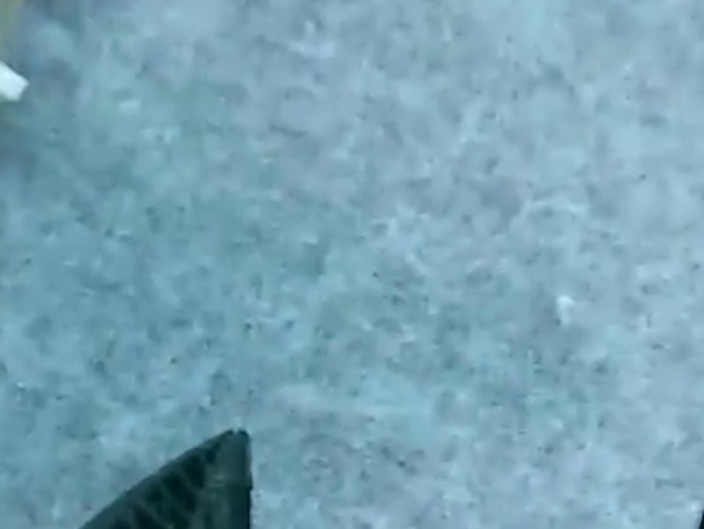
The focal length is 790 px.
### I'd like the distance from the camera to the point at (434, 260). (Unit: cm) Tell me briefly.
Seen from the camera, the point at (434, 260) lies at a depth of 12.9 cm.

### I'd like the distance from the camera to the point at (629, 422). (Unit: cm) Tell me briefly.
The point at (629, 422) is at a depth of 13.2 cm.

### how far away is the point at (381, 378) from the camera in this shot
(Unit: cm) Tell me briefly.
The point at (381, 378) lies at roughly 12.7 cm from the camera.

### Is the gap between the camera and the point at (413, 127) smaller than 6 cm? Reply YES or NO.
NO

